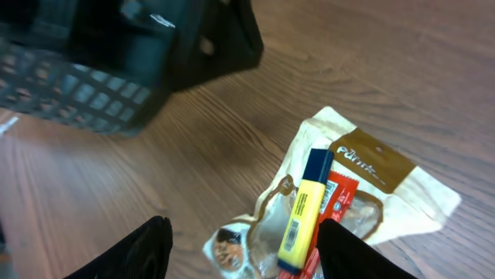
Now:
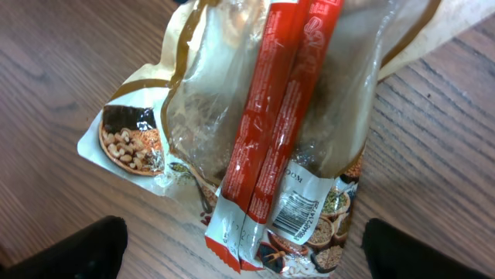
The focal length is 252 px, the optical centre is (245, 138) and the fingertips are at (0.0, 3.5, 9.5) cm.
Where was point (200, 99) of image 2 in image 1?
[268, 237]
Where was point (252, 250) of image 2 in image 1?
out of view
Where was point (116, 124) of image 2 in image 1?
[221, 239]
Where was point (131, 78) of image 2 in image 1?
[235, 217]
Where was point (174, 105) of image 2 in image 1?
[253, 235]
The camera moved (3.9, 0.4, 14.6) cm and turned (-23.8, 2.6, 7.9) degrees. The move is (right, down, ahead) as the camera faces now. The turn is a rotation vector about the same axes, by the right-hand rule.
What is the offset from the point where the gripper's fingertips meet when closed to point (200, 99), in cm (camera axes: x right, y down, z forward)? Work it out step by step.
Match in image 1: (268, 237)
Lens distortion: small
Corrected for the turn = (268, 237) rotated by (23.8, -2.6, -7.9) degrees = (261, 125)
Disparity in x = 261 - 200 = 61 px
Pixels from centre = 261 - 245 = 16 px
Depth = (focal length * move right - pixels from centre * move ahead) / disparity = (252 * 3.9 - 16 * 14.6) / 61 = (982.8 - 233.6) / 61 = 749.2 / 61 = 12.3 cm
Right of the camera = (x - centre x) * depth / focal length = (200 - 245) * 12.3 / 252 = -2.2 cm
Down from the camera = (y - centre y) * depth / focal length = (99 - 138) * 12.3 / 252 = -1.9 cm
Offset = (right, down, depth) - fingertips = (-2.2, -1.9, 12.3) - (0.0, 3.5, 9.5) = (-2.2, -5.4, 2.8) cm
Is that point where the fingertips would close? no
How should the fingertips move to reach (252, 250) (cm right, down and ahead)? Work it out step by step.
Match in image 1: out of view, so can't triangulate
Depth by eye: about 10.8 cm
Right of the camera = (x - centre x) * depth / focal length = (252 - 245) * 10.8 / 252 = 0.3 cm
Down from the camera = (y - centre y) * depth / focal length = (250 - 138) * 10.8 / 252 = 4.8 cm
Offset = (right, down, depth) - fingertips = (0.3, 4.8, 10.8) - (0.0, 3.5, 9.5) = (0.3, 1.3, 1.3) cm
Is that point where the fingertips would close? maybe
